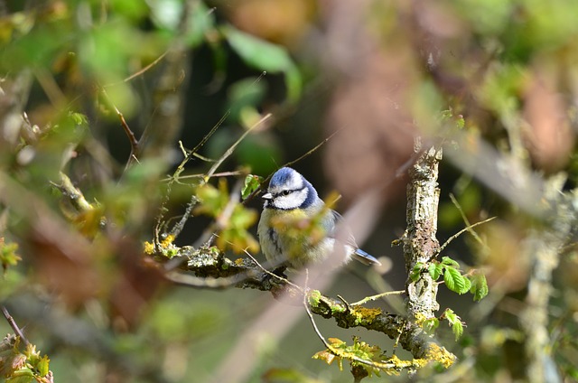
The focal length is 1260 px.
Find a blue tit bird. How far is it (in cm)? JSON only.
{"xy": [296, 217], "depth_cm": 105.1}
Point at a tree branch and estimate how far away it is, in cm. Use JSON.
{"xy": [423, 231], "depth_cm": 79.7}
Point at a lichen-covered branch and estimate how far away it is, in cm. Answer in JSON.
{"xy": [317, 302], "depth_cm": 76.8}
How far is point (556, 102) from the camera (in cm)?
57.8
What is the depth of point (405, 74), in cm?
51.4
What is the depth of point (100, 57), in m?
0.48
